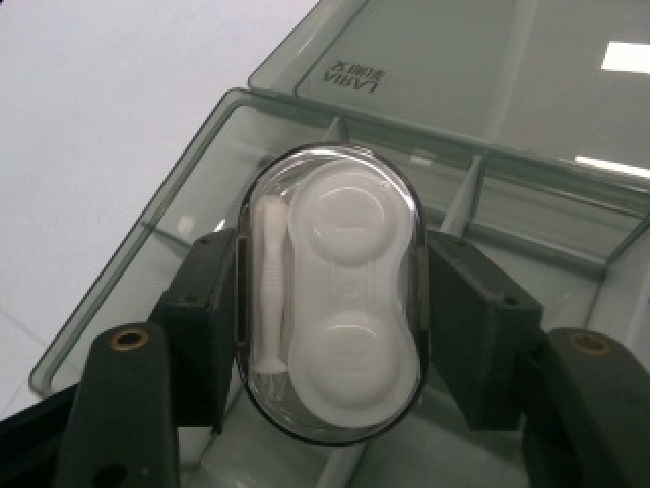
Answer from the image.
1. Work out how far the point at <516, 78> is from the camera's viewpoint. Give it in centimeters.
I'd estimate 19.4 cm.
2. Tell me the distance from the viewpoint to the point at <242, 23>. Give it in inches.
I'd say 9.9 in.
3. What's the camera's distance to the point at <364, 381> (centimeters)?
I'd estimate 7.8 cm.
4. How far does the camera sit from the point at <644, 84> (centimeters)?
Estimated at 18.1 cm.
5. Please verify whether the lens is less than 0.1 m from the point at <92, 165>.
No.
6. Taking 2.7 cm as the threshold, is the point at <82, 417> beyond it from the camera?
Yes.
